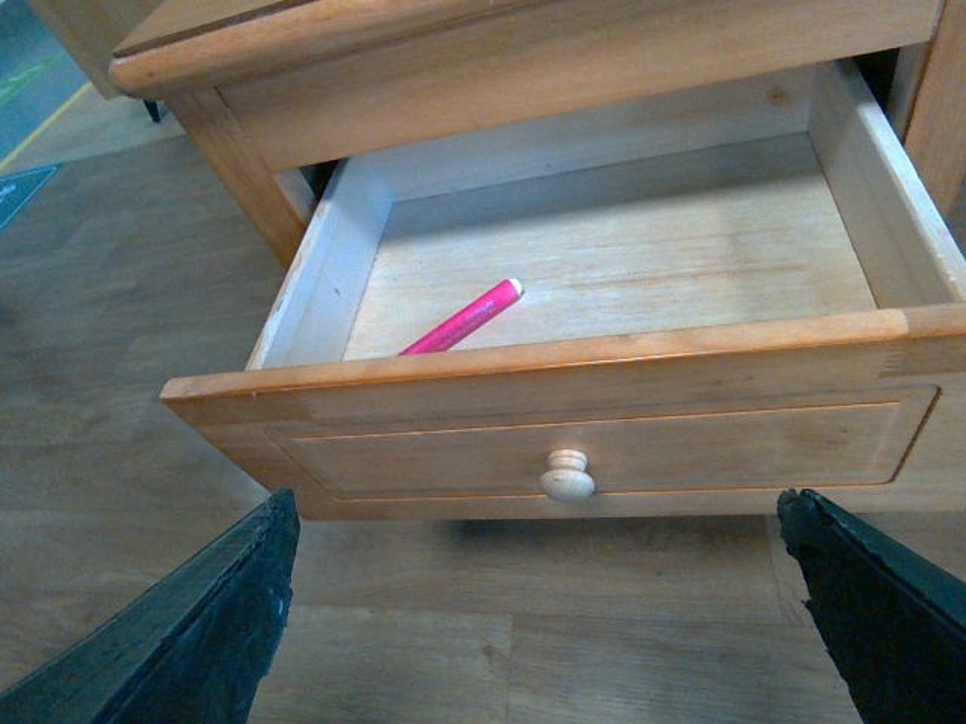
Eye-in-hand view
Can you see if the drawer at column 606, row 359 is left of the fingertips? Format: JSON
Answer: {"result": false}
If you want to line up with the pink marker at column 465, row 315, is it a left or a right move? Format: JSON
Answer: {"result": "left"}
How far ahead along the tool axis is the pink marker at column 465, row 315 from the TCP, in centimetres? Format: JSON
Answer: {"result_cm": 28.6}
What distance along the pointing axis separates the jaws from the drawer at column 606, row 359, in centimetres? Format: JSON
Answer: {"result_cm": 11.8}
